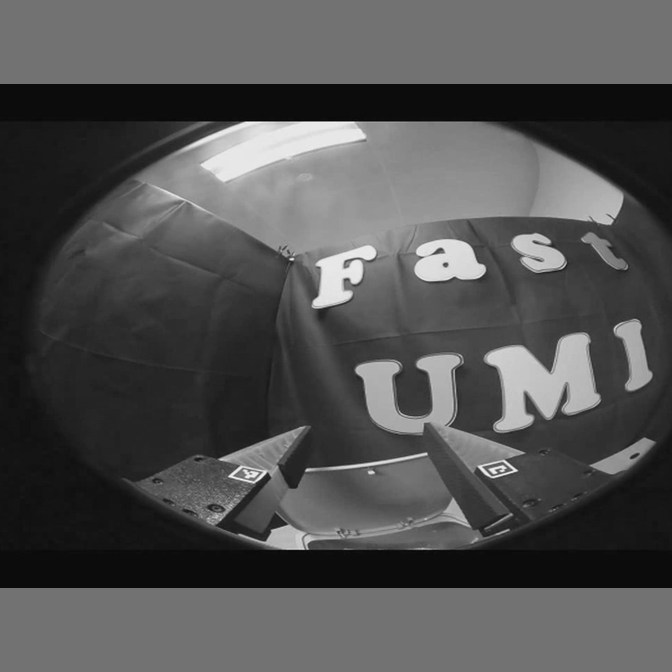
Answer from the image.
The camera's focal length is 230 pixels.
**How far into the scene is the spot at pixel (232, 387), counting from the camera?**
68.6 cm

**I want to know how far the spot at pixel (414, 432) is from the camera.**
54.8 cm

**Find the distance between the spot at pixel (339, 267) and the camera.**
90.3 cm

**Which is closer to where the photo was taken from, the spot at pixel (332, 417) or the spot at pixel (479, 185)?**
The spot at pixel (332, 417)

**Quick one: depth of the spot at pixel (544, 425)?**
34.2 cm

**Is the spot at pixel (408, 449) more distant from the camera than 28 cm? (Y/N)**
Y

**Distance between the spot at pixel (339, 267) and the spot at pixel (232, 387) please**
68.2 cm

